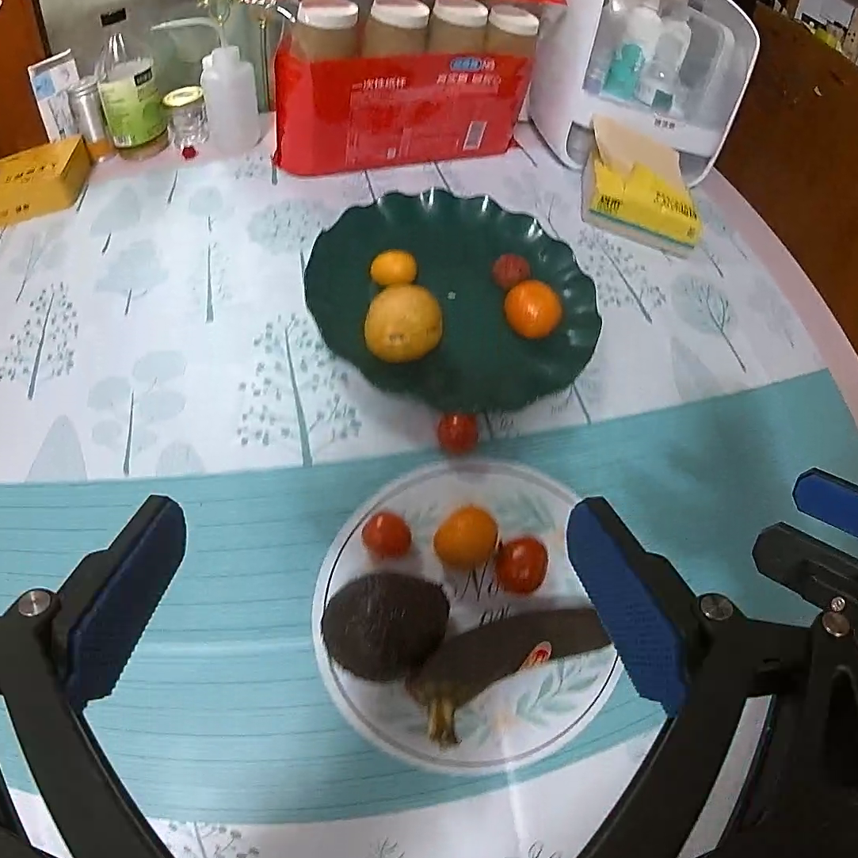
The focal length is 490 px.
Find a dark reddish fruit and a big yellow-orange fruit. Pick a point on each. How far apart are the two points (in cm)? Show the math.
Dark reddish fruit: at (388, 536), depth ≈ 26.7 cm
Big yellow-orange fruit: at (406, 318), depth ≈ 32.4 cm
Difference in the image plane ≈ 13.0 cm
Depth difference = 32.4 − 26.7 = 5.7 cm
Distance = √(difference in the image plane² + depth difference²) = √(13.0² + 5.7²) = 14.2 cm
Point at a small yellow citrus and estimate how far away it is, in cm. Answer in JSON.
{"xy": [393, 268], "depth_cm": 37.6}
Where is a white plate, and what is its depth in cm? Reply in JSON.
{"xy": [529, 715], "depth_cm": 22.3}
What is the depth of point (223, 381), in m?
0.347
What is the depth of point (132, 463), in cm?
30.5
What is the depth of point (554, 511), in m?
0.300
